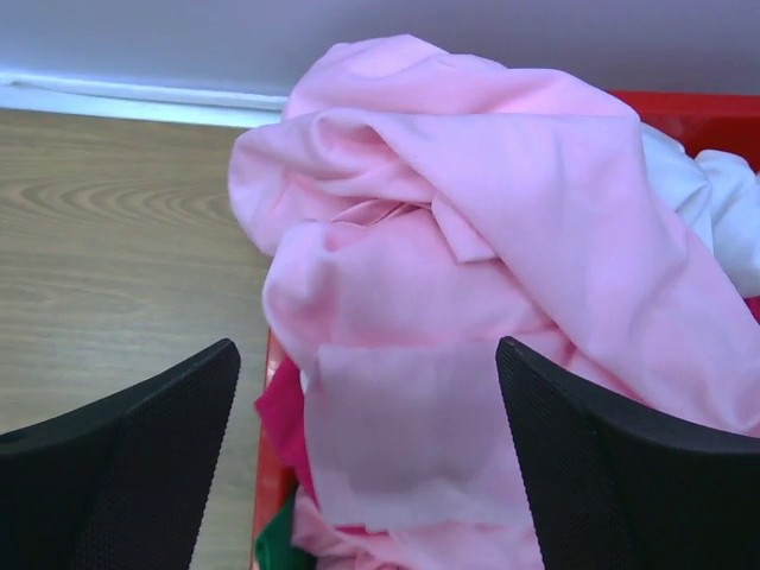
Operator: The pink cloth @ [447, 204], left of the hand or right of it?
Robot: right
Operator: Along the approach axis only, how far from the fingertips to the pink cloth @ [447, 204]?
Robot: 4.9 cm
